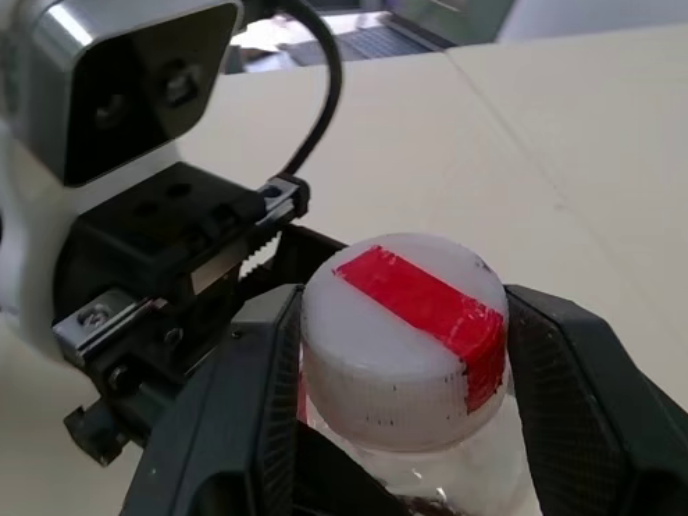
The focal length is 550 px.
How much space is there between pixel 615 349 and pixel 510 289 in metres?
0.03

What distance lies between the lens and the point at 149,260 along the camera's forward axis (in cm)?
12.8

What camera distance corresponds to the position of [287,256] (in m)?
0.17

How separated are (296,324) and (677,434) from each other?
5.7cm

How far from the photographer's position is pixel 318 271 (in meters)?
0.10

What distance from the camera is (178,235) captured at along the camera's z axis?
0.14 metres

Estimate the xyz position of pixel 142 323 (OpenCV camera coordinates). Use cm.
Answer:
(-4.7, 1.5, 12.9)

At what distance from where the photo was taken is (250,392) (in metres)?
0.07

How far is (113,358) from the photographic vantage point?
0.402 feet

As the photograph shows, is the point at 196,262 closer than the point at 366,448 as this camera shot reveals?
No

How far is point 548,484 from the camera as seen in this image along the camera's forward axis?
0.08 m

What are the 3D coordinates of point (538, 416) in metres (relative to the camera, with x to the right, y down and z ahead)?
(0.030, 0.024, 0.084)

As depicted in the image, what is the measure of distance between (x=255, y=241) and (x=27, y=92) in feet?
0.23

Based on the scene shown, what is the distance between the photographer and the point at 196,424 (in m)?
0.07

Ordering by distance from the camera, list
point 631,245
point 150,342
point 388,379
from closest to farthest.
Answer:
point 388,379 < point 150,342 < point 631,245

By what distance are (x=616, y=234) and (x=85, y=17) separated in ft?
1.23

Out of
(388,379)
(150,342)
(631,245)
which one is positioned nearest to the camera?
(388,379)

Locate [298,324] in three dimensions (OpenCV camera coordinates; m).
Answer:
(-0.008, 0.011, 0.096)

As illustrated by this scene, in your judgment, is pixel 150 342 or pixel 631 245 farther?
pixel 631 245

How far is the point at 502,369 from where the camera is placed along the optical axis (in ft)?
0.31

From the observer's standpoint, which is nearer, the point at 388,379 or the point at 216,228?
the point at 388,379

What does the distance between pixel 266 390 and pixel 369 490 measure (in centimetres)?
5.0
